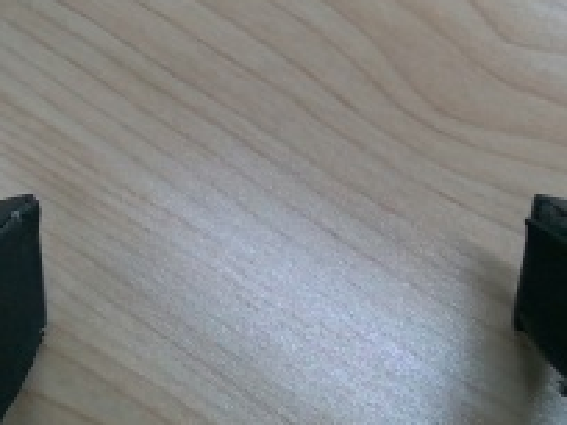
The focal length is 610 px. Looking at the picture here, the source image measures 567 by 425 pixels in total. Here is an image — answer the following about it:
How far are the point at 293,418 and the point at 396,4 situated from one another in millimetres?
90

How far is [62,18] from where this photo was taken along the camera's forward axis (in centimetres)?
12.9

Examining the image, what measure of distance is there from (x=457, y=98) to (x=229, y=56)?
4.8 centimetres

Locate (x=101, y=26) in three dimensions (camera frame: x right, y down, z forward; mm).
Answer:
(-40, -41, 128)

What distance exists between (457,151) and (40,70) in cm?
8.7

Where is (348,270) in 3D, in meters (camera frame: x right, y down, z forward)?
(0.011, 0.010, 0.110)

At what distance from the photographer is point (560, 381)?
0.345 ft

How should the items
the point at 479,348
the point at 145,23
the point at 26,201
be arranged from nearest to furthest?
the point at 26,201
the point at 479,348
the point at 145,23

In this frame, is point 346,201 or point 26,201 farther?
point 346,201

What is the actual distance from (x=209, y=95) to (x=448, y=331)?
0.210 ft

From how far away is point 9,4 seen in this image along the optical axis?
13.0cm

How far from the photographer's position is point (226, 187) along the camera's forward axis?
4.53 inches

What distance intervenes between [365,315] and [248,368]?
0.073 feet

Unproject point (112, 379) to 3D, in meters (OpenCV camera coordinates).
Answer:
(-0.029, 0.028, 0.100)

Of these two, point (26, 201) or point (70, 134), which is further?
point (70, 134)

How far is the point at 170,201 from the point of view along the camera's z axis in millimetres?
113

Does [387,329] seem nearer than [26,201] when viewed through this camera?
No

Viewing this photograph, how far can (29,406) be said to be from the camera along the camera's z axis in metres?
0.10

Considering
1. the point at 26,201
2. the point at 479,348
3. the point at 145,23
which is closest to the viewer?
the point at 26,201

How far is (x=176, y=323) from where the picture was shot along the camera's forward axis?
10.4 centimetres

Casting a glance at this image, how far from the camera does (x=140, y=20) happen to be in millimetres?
130

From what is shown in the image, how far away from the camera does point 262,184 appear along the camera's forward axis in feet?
0.38
